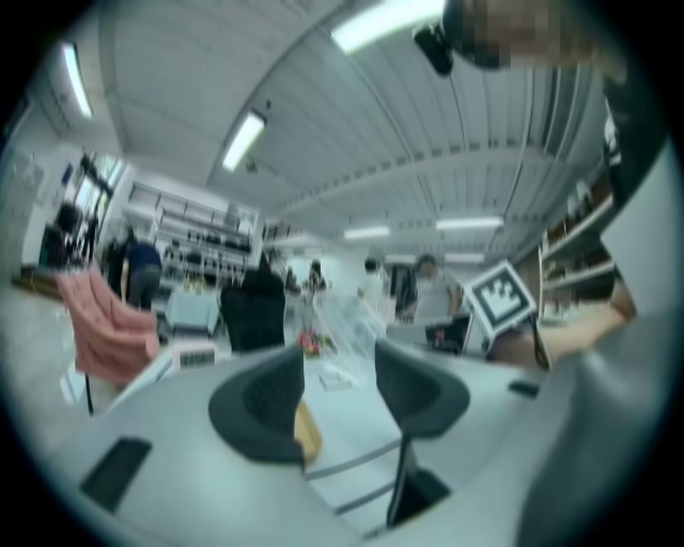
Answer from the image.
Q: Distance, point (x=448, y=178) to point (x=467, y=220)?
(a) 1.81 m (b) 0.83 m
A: (b)
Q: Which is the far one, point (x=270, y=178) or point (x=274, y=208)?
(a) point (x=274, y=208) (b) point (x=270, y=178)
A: (a)
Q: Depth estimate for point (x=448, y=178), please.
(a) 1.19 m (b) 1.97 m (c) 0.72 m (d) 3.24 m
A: (b)
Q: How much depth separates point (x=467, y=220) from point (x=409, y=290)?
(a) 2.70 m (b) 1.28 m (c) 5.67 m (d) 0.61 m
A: (a)
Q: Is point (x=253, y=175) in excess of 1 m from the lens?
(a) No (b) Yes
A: (b)
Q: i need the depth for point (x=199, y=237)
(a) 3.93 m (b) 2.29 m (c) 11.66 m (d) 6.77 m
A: (b)
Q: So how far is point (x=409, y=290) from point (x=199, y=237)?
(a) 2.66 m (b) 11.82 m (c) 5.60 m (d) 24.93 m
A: (c)
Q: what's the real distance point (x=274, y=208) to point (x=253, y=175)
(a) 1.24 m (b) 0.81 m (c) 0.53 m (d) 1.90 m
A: (a)
